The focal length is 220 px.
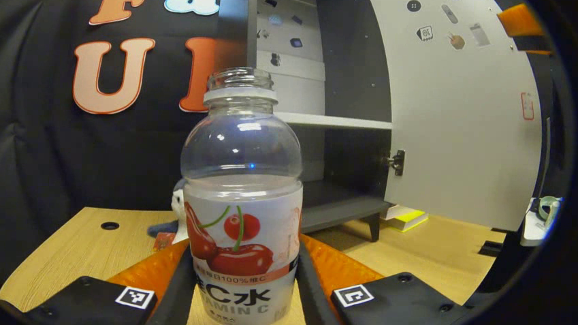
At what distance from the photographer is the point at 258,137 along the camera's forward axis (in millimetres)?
92

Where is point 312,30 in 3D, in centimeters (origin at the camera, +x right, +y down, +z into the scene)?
(11.2, -52.3, 63.4)

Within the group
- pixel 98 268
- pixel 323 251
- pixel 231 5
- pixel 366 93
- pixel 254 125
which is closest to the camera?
pixel 254 125

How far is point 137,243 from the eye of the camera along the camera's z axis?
385 mm

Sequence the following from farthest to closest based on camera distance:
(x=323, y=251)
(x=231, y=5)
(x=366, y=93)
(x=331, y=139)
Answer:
1. (x=331, y=139)
2. (x=366, y=93)
3. (x=231, y=5)
4. (x=323, y=251)

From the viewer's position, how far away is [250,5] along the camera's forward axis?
0.25 metres

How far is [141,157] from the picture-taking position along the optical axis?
56.4 centimetres

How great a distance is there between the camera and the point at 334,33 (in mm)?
589

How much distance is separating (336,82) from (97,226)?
0.85 metres

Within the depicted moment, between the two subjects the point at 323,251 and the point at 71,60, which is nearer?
the point at 323,251

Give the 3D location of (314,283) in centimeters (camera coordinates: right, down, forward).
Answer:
(1.6, 6.8, 9.1)

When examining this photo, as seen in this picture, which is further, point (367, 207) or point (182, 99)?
point (182, 99)

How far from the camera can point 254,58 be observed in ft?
0.88

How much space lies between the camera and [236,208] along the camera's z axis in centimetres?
8.4

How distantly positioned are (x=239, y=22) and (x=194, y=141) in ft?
1.05

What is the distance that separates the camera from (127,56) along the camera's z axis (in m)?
0.47

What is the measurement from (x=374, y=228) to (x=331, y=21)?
28.70 inches

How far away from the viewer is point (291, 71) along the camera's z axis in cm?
60.6

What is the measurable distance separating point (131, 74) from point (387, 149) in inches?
30.67

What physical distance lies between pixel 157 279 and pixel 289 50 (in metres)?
0.71

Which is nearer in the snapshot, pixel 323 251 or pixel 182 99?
pixel 323 251

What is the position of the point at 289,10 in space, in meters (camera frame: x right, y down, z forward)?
(0.033, -0.594, 0.581)

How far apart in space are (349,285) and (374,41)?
0.60 meters
